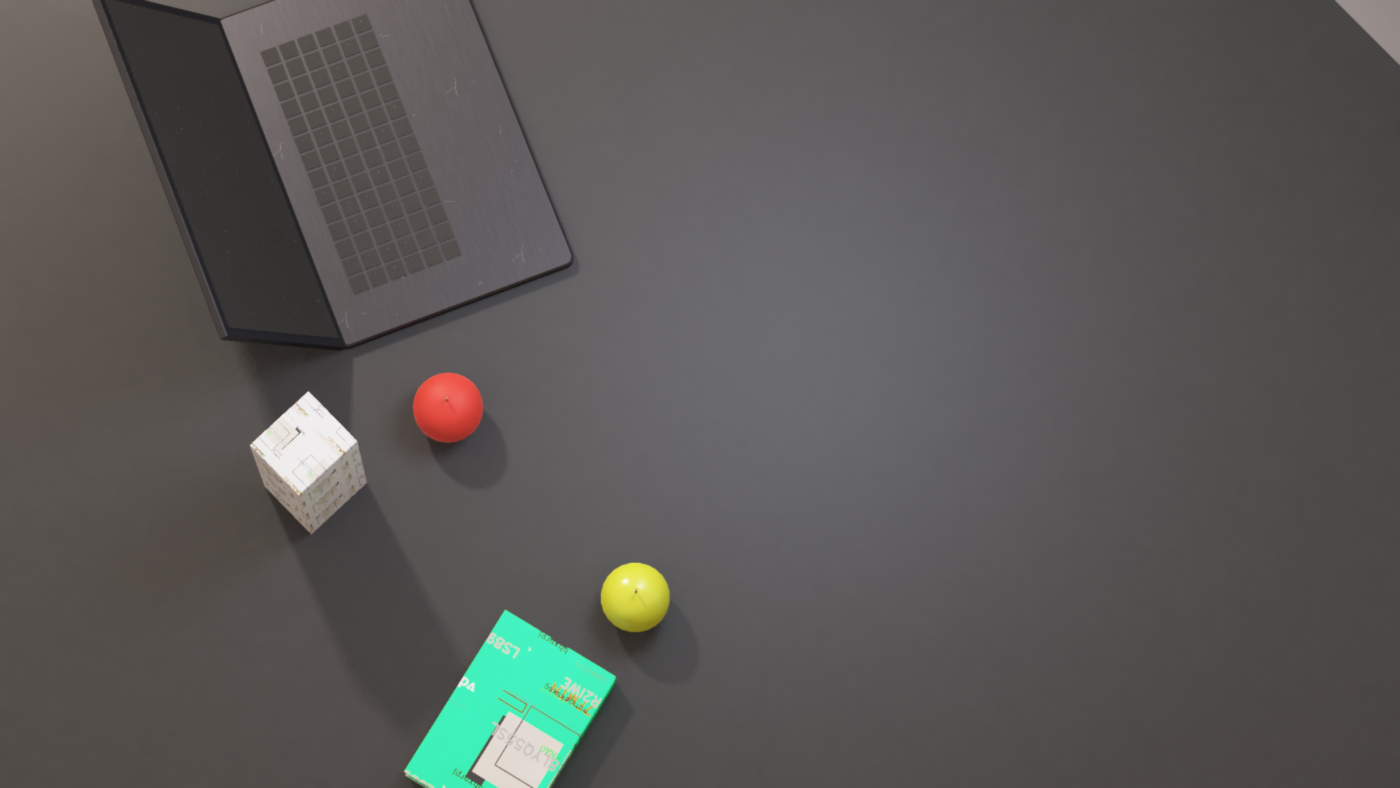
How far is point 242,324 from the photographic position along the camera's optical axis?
341.8cm

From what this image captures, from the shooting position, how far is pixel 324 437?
338.9cm

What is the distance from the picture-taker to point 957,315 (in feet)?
11.90

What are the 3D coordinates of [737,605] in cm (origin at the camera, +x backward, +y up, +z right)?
(-355.2, -20.2, 3.6)

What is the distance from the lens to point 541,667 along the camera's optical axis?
350.4cm

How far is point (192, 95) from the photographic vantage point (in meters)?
3.53

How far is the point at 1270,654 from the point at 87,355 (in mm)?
1173

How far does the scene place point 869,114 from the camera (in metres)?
3.67

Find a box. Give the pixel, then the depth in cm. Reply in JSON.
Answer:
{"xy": [309, 462], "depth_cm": 338.3}

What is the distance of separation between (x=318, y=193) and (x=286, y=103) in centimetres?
9.7

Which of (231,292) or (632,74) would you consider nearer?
(231,292)

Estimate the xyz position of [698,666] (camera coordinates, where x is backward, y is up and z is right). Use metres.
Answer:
(-3.537, -0.259, -0.001)

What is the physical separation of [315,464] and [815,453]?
50.6 cm

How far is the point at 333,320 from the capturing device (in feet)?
11.76

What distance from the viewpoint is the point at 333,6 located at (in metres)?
3.66

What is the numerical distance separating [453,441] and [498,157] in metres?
0.29
